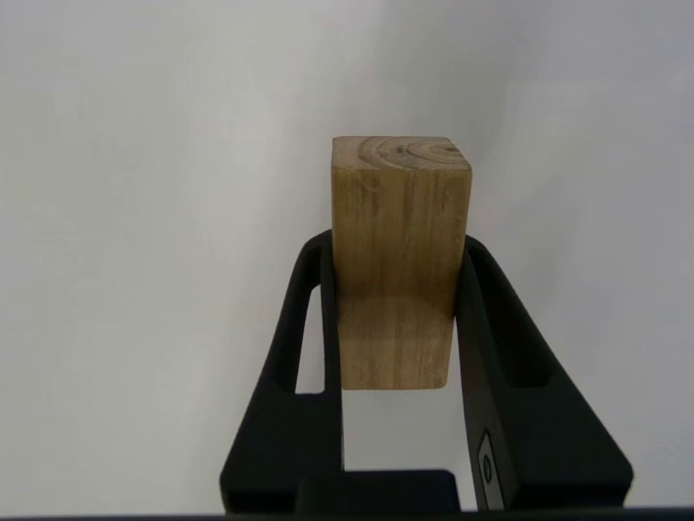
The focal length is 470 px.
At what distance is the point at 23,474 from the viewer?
23.1 centimetres

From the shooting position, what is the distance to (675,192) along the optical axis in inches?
7.34

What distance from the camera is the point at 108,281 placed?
199 millimetres

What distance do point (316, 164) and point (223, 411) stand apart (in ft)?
0.40

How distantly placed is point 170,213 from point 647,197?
19.5cm

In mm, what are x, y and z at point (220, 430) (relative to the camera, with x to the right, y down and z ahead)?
(-60, 81, 223)

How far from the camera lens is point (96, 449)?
0.23 m

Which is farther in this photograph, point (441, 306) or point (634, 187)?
point (634, 187)

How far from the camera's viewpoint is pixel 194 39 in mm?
169

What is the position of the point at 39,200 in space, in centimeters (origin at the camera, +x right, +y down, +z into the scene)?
(-12.2, -2.4, 18.8)

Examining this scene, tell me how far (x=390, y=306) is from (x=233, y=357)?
0.12 m

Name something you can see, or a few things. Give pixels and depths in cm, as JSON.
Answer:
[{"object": "arched block", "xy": [400, 253], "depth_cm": 10.3}]

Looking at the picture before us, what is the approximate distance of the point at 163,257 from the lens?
0.641 feet

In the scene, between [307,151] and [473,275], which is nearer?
[473,275]

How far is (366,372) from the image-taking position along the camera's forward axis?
0.388 ft

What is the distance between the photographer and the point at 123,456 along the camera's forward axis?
22.8cm

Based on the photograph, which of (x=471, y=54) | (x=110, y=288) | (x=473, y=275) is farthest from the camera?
(x=110, y=288)

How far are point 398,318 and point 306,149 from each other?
0.10 meters
